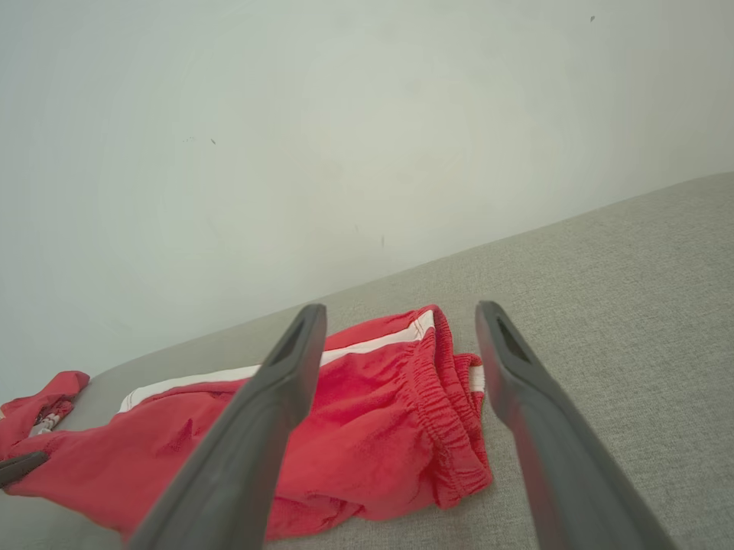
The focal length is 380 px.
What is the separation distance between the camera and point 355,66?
0.555 meters

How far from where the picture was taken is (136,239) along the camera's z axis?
29.08 inches

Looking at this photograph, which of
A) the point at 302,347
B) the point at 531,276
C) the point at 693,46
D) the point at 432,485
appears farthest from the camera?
the point at 693,46

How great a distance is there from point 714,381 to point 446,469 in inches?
6.07

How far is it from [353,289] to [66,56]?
0.575 m

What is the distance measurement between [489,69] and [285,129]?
312 millimetres

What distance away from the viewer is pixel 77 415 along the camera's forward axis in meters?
0.507

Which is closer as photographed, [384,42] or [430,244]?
[384,42]

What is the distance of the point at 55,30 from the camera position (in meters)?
0.619

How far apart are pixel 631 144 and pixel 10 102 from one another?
3.234 feet

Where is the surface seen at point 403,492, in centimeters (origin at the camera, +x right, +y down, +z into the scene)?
(1.8, 10.7, 17.6)

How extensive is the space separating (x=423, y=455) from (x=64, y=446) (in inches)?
10.85

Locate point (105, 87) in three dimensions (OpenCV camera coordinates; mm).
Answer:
(-399, -288, 638)

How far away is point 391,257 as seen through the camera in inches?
26.01

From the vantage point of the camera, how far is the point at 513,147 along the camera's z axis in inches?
21.78

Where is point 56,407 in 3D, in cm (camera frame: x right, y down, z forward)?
(-41.4, 17.8, 52.7)

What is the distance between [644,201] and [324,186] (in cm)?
45.3

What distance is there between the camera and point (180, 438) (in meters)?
0.285

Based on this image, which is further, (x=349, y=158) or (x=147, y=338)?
(x=147, y=338)

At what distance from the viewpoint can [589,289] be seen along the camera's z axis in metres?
0.282

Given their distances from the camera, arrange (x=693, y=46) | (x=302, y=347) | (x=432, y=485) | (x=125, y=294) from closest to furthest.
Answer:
(x=302, y=347)
(x=432, y=485)
(x=693, y=46)
(x=125, y=294)

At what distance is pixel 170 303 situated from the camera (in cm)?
78.5

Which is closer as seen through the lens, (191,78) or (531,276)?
(531,276)
